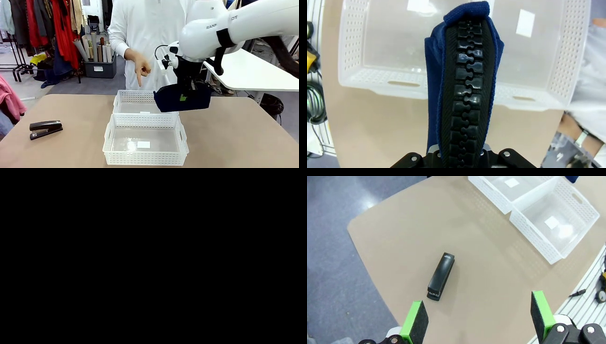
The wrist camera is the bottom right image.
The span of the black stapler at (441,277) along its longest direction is 5 inches.
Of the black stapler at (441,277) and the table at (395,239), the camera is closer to the black stapler.
